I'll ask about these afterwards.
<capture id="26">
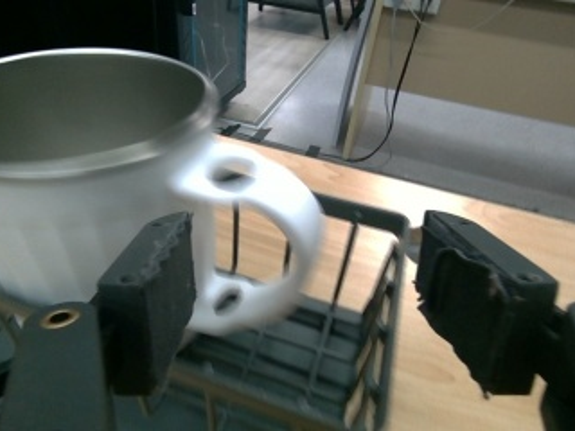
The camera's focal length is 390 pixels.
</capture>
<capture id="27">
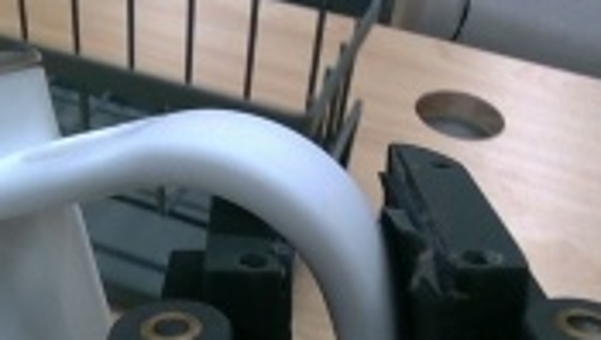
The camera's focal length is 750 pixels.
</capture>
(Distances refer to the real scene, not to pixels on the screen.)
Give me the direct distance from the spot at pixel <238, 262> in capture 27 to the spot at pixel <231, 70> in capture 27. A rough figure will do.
Around 0.4 meters, point to point.
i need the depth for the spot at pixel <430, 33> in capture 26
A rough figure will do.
The camera is 1.3 meters from the spot at pixel <430, 33> in capture 26.
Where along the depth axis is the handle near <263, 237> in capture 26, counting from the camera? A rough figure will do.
Somewhere near 0.3 meters.
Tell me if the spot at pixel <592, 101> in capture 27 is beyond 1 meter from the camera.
No.
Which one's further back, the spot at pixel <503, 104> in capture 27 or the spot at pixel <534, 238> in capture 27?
The farther one is the spot at pixel <503, 104> in capture 27.
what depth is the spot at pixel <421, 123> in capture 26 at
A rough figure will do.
That's 2.1 meters.
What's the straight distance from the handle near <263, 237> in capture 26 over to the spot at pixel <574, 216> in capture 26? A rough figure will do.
It's about 1.7 meters.
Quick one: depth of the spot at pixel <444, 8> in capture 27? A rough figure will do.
1.9 meters or so.
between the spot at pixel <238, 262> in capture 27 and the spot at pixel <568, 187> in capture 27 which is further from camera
The spot at pixel <568, 187> in capture 27 is further.
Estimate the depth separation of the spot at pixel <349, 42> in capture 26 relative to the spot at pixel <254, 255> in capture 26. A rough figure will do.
2.8 meters, approximately.
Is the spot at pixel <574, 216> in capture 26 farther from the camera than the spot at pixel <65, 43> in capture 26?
Yes.
